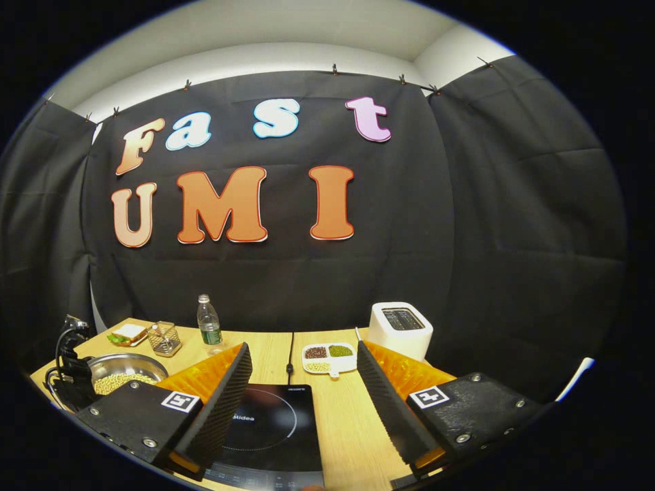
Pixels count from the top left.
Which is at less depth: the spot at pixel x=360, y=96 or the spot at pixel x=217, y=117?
The spot at pixel x=217, y=117 is closest.
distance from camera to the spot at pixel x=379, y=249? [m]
Its depth is about 0.803 m.
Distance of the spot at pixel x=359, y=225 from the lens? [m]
About 0.787 m.
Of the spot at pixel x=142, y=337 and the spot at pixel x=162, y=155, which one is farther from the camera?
The spot at pixel x=162, y=155.
